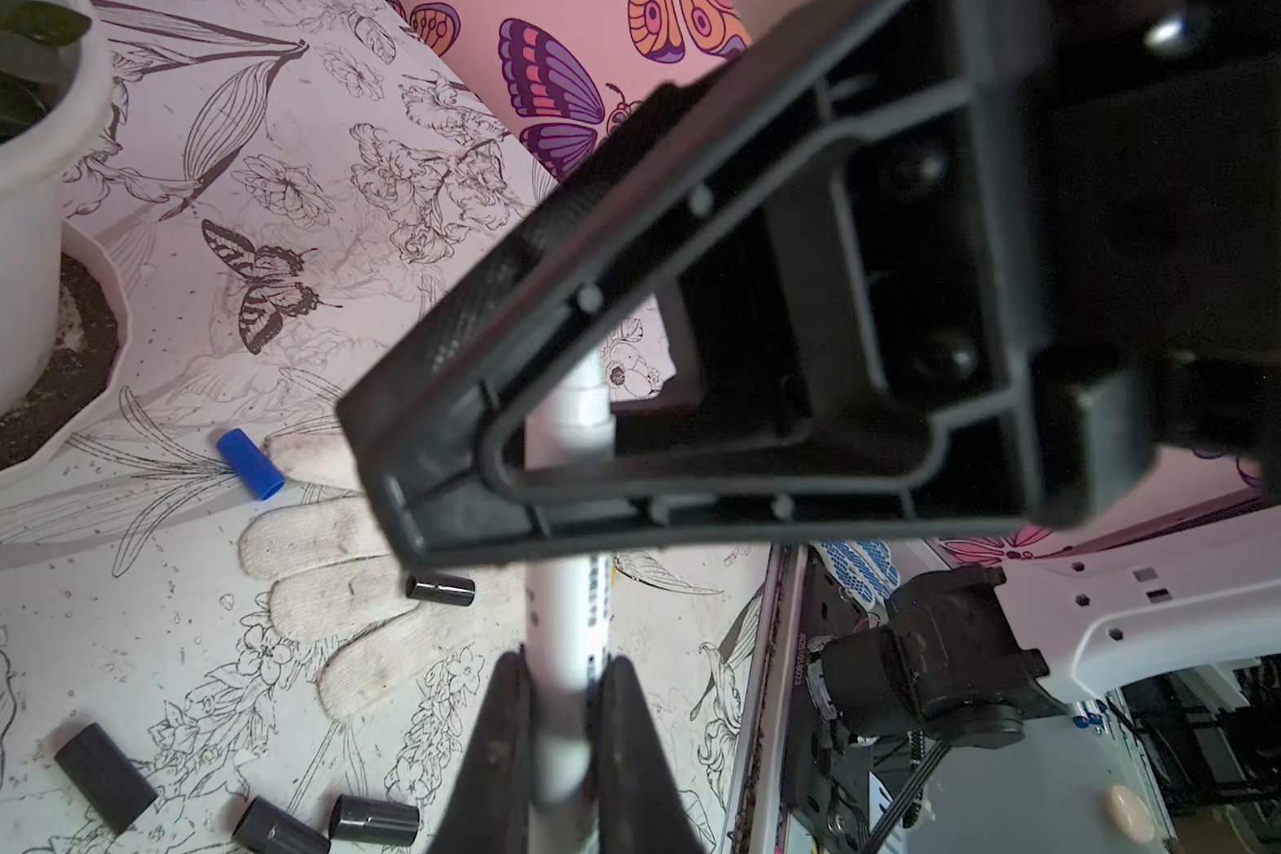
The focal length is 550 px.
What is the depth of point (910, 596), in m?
0.36
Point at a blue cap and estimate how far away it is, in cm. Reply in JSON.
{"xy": [259, 474], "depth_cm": 26.6}
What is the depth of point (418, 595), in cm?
27.7
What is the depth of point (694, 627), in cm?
38.9
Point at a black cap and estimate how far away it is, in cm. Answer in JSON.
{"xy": [91, 761], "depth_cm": 18.8}
